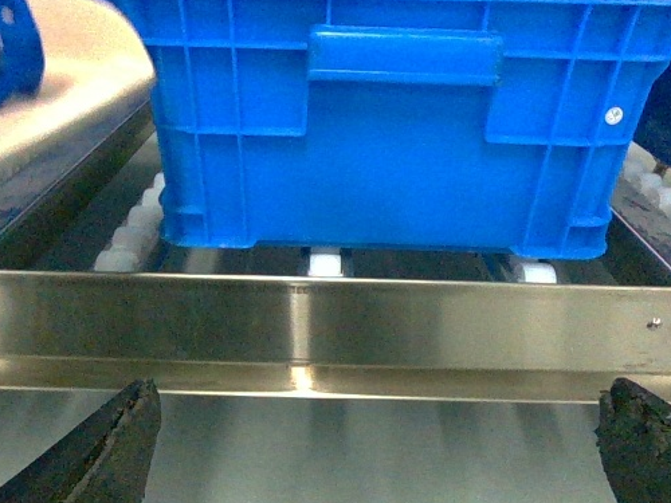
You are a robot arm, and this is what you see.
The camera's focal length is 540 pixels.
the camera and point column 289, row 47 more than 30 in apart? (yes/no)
No
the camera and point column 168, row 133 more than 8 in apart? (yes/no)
Yes
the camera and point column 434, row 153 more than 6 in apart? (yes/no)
Yes
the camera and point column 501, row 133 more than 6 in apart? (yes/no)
Yes
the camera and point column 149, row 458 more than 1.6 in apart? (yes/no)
Yes
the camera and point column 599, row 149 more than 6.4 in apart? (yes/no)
Yes
